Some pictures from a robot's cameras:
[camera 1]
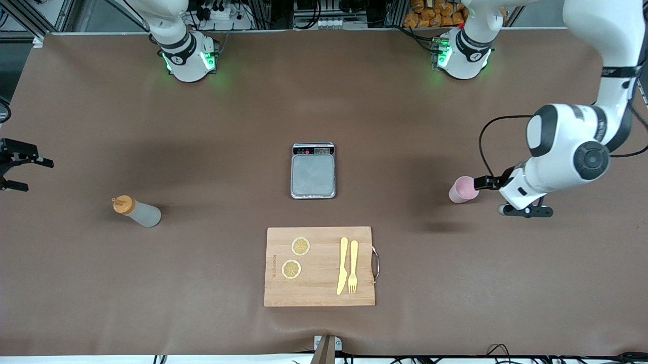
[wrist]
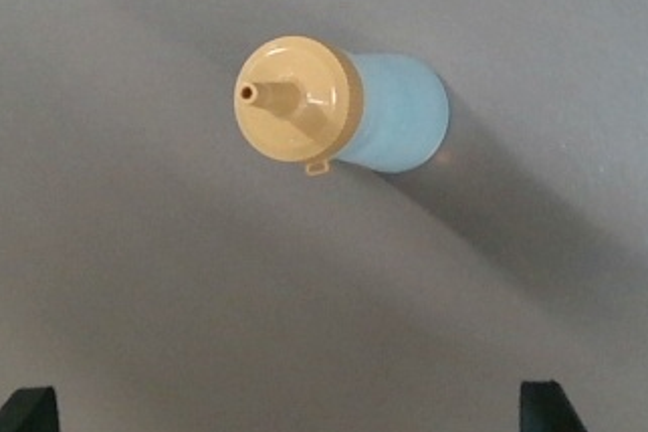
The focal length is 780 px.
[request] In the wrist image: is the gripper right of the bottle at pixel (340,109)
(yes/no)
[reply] no
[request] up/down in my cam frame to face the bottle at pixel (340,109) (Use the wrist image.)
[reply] up
